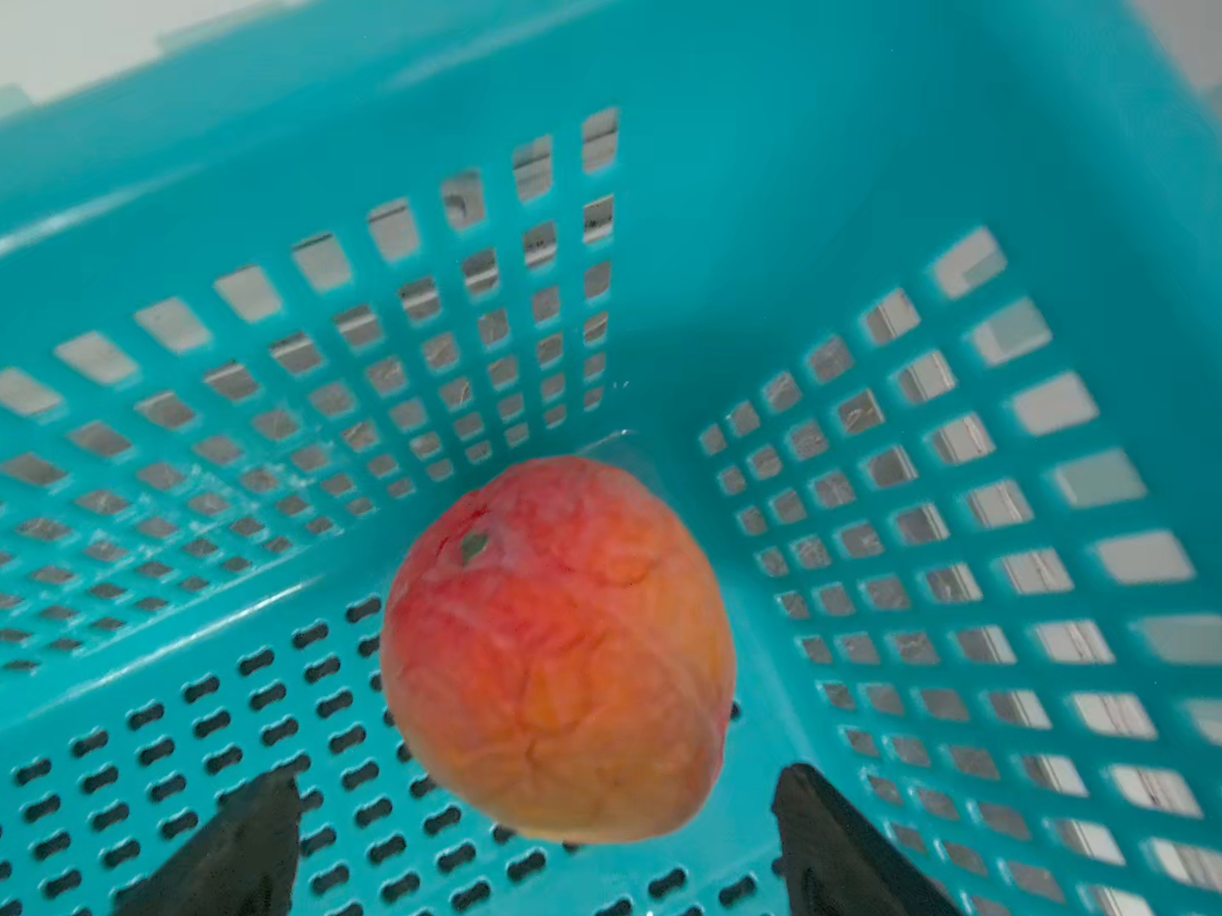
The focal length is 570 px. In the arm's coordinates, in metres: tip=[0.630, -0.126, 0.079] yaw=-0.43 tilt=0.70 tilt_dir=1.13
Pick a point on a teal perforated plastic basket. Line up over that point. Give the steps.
Teal perforated plastic basket: pixel (877, 264)
Where the gripper would land: (536, 821)
Error right in the image ≈ 0.056 m
Error up in the image ≈ 0.085 m
Image right, in the arm's axes = (cos(yaw), sin(yaw)) = (cos(-0.43), sin(-0.43)) = (0.909, -0.417)
Image up, in the arm's axes = (-sin(yaw), cos(yaw)) = (0.417, 0.909)
Move = error right × image right + error up × image up = 0.056 × (0.909, -0.417) + 0.085 × (0.417, 0.909) = (0.086, 0.054) m
Target = tip + move = (0.630, -0.126) + (0.086, 0.054) = (0.716, -0.072) m
Distance to move = √(0.086² + 0.054²) = 0.102 m
Lined up to begin with (within 0.02 m)? 0.102 ≥ 0.02, so no
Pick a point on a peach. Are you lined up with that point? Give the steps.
Peach: pixel (559, 665)
Where the gripper would land: (536, 821)
Error right in the image ≈ 0.003 m
Error up in the image ≈ 0.025 m
Image right, in the arm's axes = (cos(yaw), sin(yaw)) = (cos(-0.43), sin(-0.43)) = (0.909, -0.417)
Image up, in the arm's axes = (-sin(yaw), cos(yaw)) = (0.417, 0.909)
Move = error right × image right + error up × image up = 0.003 × (0.909, -0.417) + 0.025 × (0.417, 0.909) = (0.013, 0.021) m
Target = tip + move = (0.630, -0.126) + (0.013, 0.021) = (0.643, -0.105) m
Distance to move = √(0.013² + 0.021²) = 0.025 m
Lined up (within 0.02 m)? 0.025 ≥ 0.02, so no
